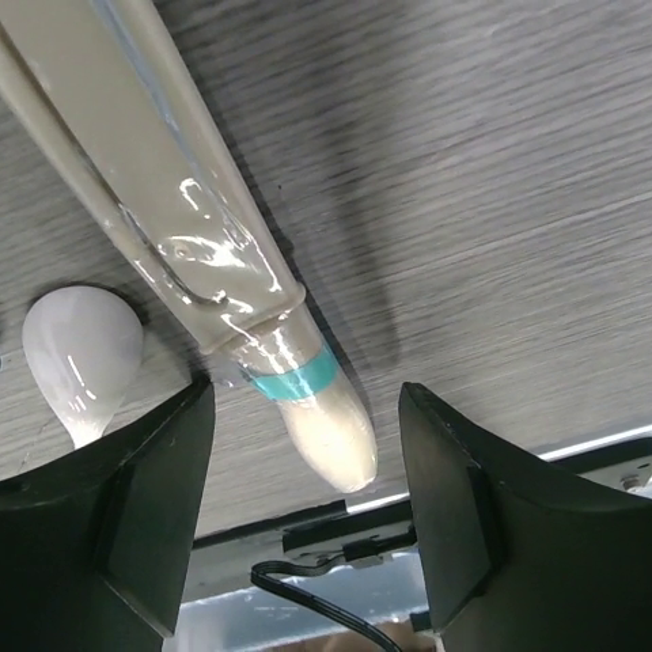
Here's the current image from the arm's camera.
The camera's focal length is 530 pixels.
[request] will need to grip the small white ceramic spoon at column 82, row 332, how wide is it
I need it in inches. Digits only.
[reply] 1.0
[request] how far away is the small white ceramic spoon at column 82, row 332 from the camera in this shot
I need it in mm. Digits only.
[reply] 114
